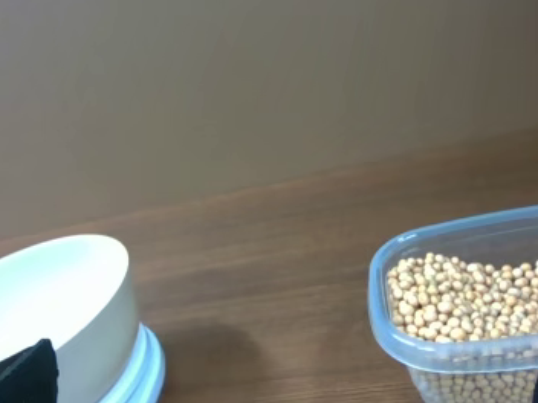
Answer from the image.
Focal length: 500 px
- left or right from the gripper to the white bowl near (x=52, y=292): left
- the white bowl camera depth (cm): 39.2
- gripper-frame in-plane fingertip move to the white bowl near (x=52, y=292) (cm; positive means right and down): (-19.7, 16.5)
